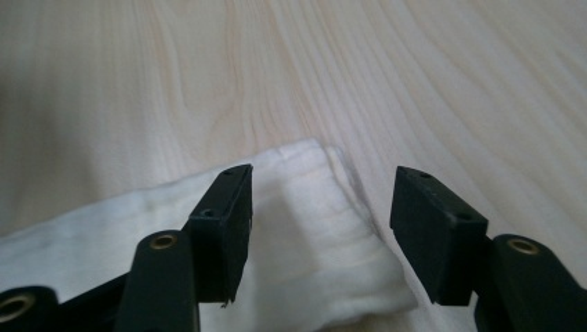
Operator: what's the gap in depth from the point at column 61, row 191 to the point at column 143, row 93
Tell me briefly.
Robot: Approximately 2.1 cm.
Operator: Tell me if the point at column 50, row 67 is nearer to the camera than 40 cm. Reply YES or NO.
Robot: YES.
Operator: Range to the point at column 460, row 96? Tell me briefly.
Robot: Depth: 14.9 cm.
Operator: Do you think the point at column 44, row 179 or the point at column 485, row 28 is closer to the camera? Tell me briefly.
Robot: the point at column 44, row 179
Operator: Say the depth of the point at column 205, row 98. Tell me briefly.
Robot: Estimated at 15.5 cm.
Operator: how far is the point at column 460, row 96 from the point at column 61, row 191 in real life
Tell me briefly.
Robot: Best guess: 19.6 cm.
